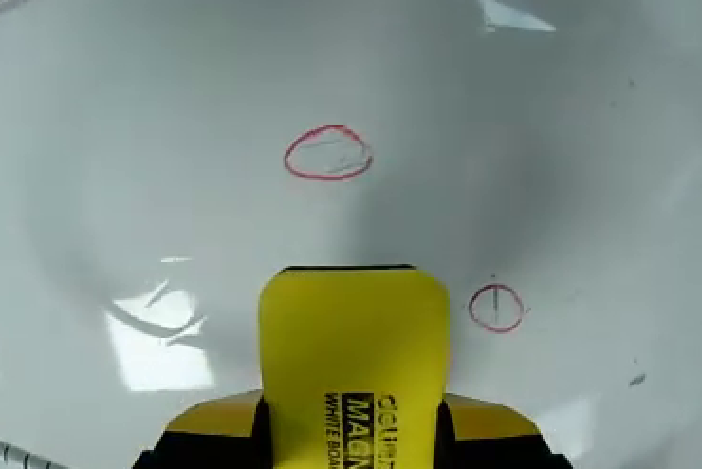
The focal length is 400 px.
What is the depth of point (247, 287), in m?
0.183
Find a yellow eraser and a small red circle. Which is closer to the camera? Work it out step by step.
Yellow eraser: at (355, 361), depth ≈ 9.0 cm
Small red circle: at (496, 308), depth ≈ 19.6 cm
Comparison: 9.0 < 19.6
Closer to the camera: yellow eraser
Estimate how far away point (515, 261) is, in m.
0.196
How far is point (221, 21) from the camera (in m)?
0.176
